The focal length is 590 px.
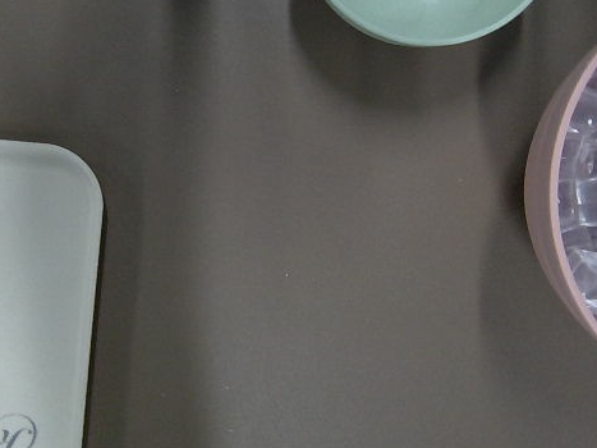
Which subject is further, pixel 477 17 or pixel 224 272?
pixel 224 272

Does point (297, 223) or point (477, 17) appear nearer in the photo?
point (477, 17)

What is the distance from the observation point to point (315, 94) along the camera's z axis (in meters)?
0.343

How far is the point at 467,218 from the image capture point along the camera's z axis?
0.355m

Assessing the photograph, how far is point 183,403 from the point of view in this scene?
0.349 metres

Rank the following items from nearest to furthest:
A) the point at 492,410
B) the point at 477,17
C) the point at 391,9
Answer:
the point at 477,17
the point at 391,9
the point at 492,410

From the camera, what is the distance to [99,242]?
0.339 metres

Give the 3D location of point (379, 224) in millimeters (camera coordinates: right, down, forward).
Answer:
(47, 0, 351)

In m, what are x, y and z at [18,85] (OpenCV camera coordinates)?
(-0.162, -0.080, 0.329)

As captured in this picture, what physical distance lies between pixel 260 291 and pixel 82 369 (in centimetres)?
11.3

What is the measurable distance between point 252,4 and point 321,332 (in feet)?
0.641

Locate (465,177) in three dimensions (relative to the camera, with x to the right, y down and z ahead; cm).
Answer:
(9.8, -2.8, 35.3)

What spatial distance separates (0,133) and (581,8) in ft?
1.138

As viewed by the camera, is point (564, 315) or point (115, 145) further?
point (564, 315)

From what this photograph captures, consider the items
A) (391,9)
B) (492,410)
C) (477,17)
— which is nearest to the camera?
(477,17)

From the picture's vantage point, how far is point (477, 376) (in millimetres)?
361

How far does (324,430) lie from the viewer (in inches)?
14.02

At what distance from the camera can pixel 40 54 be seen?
0.329 m

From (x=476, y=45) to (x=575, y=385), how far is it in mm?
210

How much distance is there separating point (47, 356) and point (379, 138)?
0.758ft

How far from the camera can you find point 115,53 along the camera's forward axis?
0.332m

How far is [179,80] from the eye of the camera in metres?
0.336

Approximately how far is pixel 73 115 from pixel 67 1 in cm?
6.6
